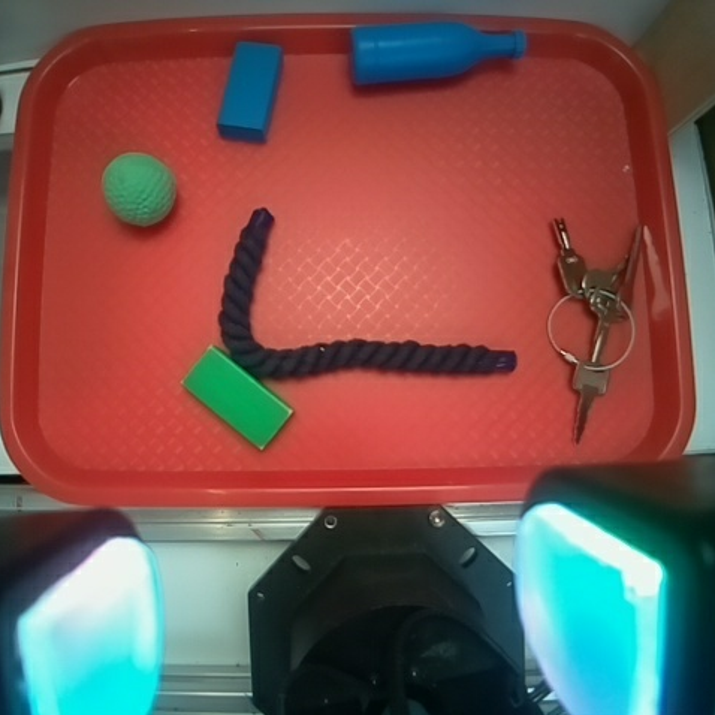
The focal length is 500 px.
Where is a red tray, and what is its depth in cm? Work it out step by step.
Pixel: (413, 195)
Edge pixels: (6, 261), (681, 261)
Apparent span = 681 - 6 = 675 px
Physical span ≈ 40.8 cm
Distance from the camera = focal length · physical span / apparent span = 500 · 40.8 / 675 = 30.2 cm
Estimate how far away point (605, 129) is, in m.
0.315
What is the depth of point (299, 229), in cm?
30.5
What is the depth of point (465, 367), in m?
0.291
